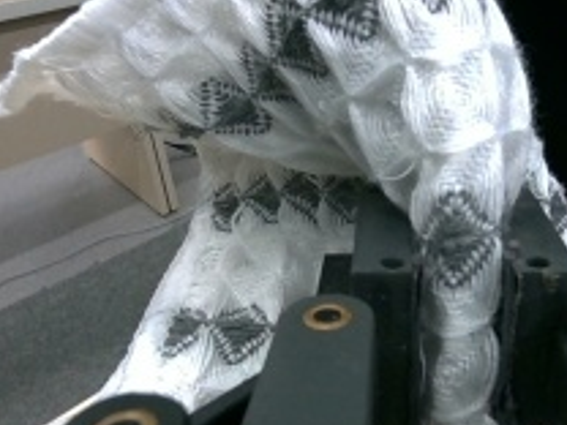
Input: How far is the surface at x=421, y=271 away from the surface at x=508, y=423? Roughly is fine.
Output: ~26 mm.
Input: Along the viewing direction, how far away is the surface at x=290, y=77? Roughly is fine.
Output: ~88 mm.
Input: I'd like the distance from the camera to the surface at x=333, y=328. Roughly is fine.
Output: ~69 mm.
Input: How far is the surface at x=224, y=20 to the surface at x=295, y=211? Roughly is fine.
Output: ~50 mm.
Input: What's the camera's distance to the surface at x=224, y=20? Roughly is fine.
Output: ~92 mm.
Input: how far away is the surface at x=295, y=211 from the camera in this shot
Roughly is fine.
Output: ~131 mm.
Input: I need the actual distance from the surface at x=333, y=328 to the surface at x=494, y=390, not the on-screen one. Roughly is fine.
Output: ~30 mm.
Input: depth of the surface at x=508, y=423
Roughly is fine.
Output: ~83 mm.
